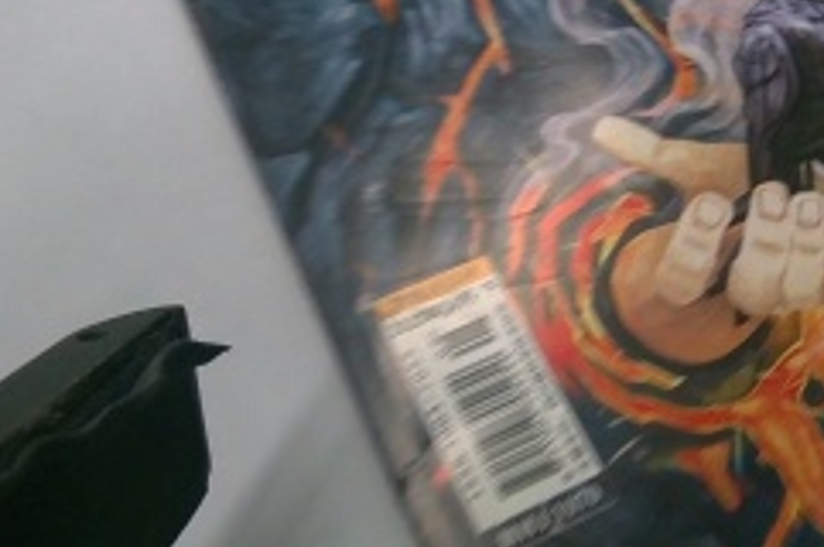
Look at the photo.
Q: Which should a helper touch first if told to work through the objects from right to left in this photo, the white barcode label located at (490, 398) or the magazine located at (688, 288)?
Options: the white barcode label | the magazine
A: the magazine
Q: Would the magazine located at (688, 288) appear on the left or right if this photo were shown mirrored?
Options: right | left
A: left
